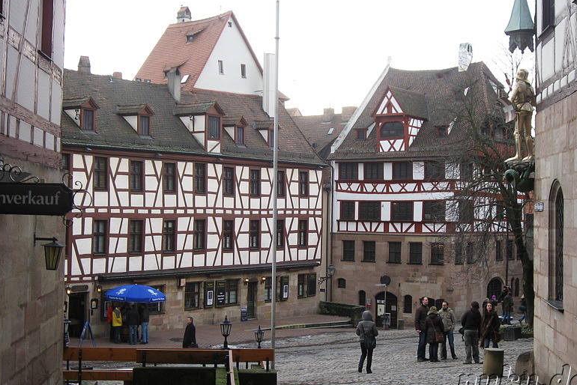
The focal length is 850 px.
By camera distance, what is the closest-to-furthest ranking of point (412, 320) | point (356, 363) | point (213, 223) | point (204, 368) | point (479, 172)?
1. point (204, 368)
2. point (356, 363)
3. point (479, 172)
4. point (213, 223)
5. point (412, 320)

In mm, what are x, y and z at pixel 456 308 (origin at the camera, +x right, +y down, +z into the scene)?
(8490, 5843, 42716)

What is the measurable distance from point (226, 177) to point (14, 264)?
2621cm

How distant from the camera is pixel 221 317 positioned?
3522cm

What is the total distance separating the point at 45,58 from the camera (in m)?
11.2

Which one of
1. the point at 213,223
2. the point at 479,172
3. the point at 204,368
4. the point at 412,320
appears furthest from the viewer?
the point at 412,320

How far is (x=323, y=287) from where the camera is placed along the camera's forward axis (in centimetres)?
4488

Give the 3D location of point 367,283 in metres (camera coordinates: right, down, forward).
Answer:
(4.16, 4.79, 44.56)

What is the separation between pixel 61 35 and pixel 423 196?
3266 cm

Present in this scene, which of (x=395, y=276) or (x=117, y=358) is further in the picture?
(x=395, y=276)

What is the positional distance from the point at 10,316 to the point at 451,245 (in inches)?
1126

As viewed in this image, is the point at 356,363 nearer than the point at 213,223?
Yes

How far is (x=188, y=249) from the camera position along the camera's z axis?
3395 centimetres

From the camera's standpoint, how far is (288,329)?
34.5 meters

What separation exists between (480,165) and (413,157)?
522 inches

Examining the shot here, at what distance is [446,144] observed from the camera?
42467 mm

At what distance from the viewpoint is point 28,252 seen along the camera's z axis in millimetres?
10530

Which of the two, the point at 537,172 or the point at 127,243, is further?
the point at 127,243

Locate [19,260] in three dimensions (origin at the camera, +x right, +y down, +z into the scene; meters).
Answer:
(-3.21, 0.81, 10.14)

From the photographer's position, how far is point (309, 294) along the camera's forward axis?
40.4 m

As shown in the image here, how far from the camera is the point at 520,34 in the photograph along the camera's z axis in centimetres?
1635

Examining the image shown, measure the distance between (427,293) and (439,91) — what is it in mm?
11416

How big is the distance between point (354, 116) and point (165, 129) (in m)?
15.5
